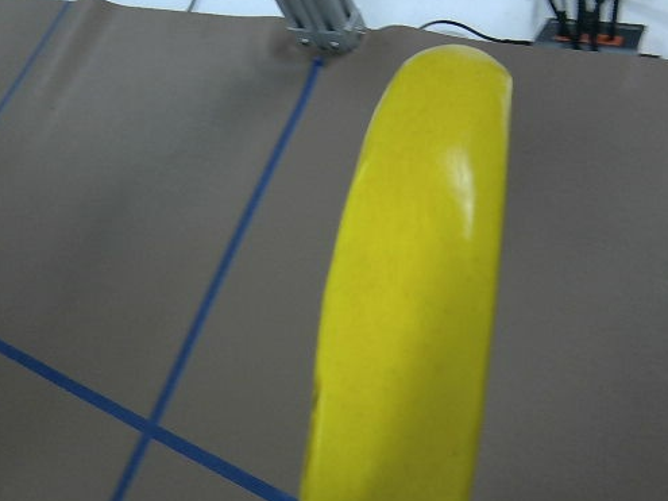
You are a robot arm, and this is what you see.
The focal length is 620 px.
Which has the larger depth value, the spot at (7, 220) or the spot at (549, 188)?
Options: the spot at (7, 220) | the spot at (549, 188)
the spot at (7, 220)
Distance from camera to the spot at (468, 29): does it exceed 0.9 m?
Options: No | Yes
No
what is distance of the spot at (371, 165) to the camera
Options: 0.48 m | 0.27 m | 0.15 m
0.15 m
What's the z-distance of the spot at (597, 454) from the camera?
Options: 0.38 m | 0.76 m | 0.18 m | 0.09 m
0.38 m
which is nearer, the spot at (548, 264) or the spot at (532, 57)
Options: the spot at (532, 57) | the spot at (548, 264)
the spot at (548, 264)
